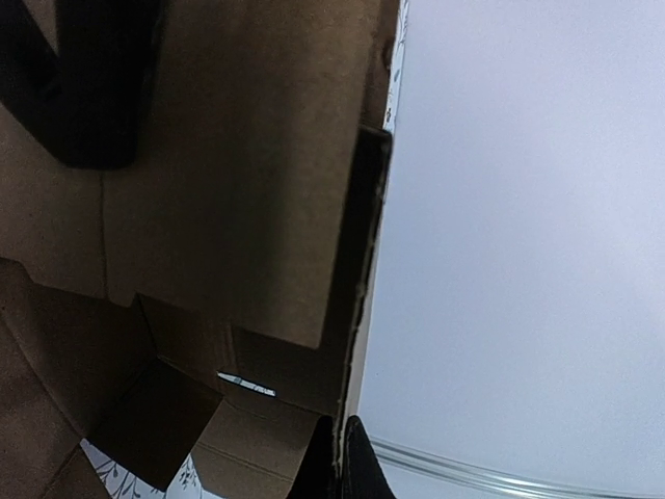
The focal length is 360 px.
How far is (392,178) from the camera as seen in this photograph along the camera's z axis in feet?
1.539

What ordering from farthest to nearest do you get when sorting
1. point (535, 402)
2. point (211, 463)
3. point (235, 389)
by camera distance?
point (535, 402), point (211, 463), point (235, 389)

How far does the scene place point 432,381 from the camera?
0.520m

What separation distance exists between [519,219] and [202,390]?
1.357 feet

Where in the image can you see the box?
(229, 208)

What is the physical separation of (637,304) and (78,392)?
0.588m

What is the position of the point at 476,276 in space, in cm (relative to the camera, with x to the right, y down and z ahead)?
(19.3, 3.9, 45.6)

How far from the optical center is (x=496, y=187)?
418 millimetres

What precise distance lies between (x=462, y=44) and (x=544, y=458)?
67.1 centimetres

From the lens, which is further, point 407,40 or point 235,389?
point 407,40

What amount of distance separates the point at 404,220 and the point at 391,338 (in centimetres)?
18.4

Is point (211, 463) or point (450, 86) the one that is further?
point (450, 86)

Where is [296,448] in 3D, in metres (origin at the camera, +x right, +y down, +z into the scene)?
(-0.018, 0.094, 0.147)

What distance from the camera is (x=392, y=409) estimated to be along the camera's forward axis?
0.564 metres

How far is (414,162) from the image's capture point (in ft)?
1.484

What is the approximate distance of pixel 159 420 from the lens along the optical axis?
133 mm

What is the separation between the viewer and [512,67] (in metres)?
0.368

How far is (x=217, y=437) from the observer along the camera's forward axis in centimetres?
16.3
